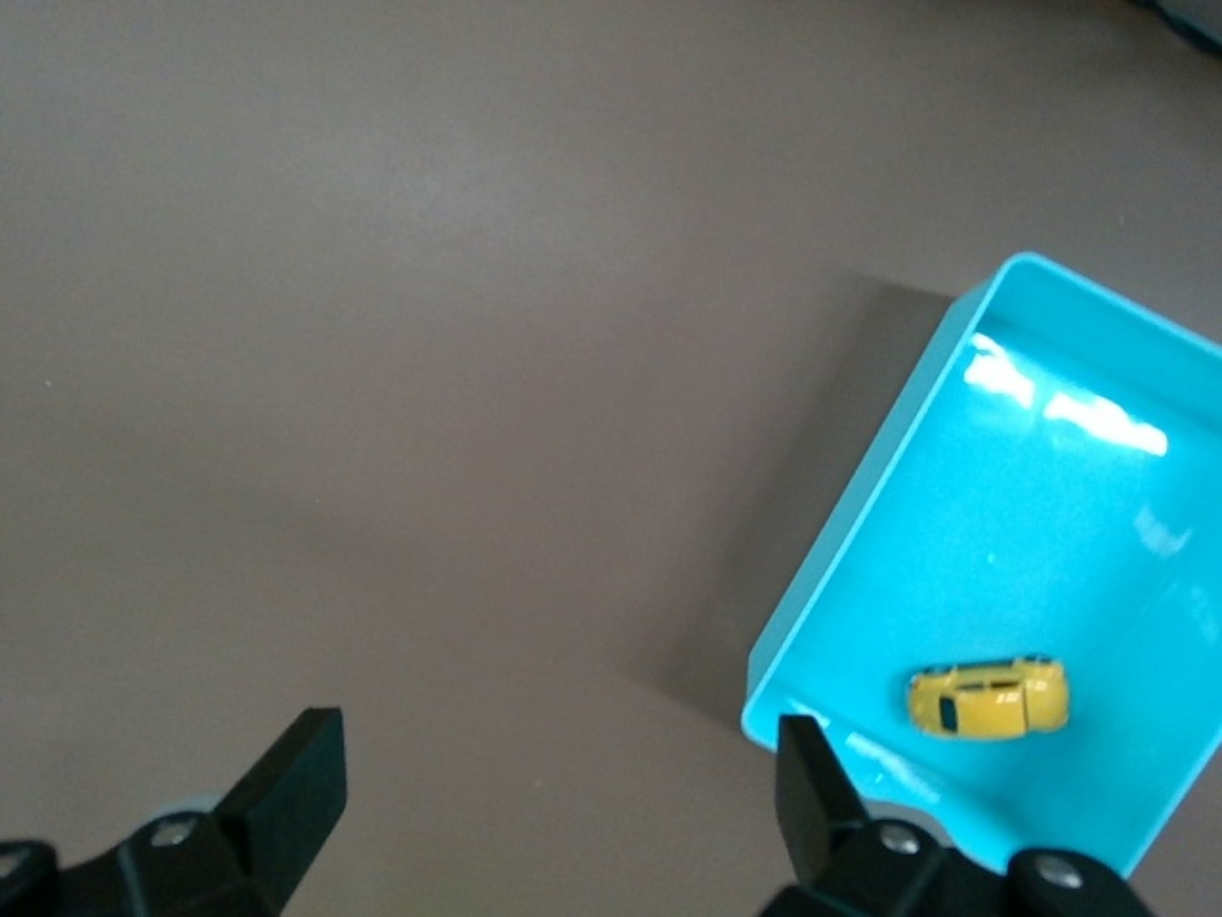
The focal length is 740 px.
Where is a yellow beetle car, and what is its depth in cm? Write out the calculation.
Location: (1007, 698)
Edges: (909, 710), (1068, 691)
Span in the image = sqrt((1068 - 909)^2 + (710 - 691)^2) = 160 px
Actual span: about 10.3 cm
Depth = focal length * actual span / span in the image = 740 * 10.3 / 160 = 47.6 cm
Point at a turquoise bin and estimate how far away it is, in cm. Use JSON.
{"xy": [1028, 507], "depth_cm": 50.7}
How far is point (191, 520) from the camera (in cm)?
57.3
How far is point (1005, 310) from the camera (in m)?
0.474
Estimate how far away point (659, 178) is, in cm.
51.6
